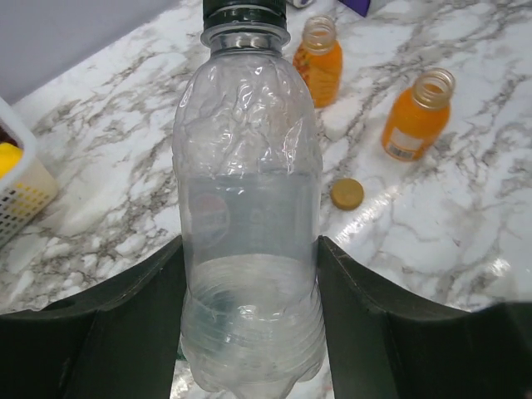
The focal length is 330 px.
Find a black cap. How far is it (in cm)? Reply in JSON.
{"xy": [270, 17], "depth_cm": 10.5}
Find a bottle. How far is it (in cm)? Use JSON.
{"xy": [420, 114], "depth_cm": 34.5}
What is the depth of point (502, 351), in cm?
3.4
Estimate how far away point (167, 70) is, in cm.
51.9
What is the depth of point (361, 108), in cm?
45.9
